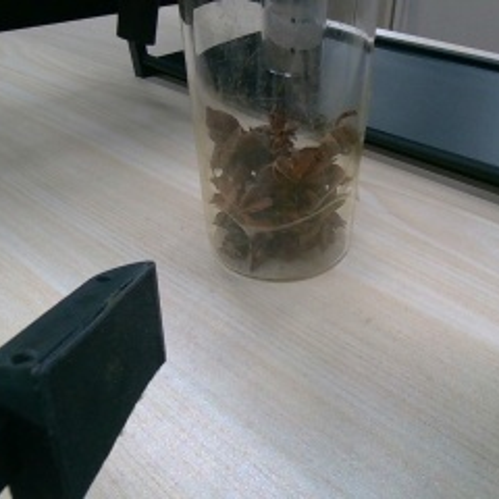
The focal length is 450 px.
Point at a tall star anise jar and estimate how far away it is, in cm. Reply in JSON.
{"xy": [277, 50], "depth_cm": 13.6}
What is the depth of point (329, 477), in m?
0.126
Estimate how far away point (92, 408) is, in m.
0.066
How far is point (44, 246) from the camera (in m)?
0.197
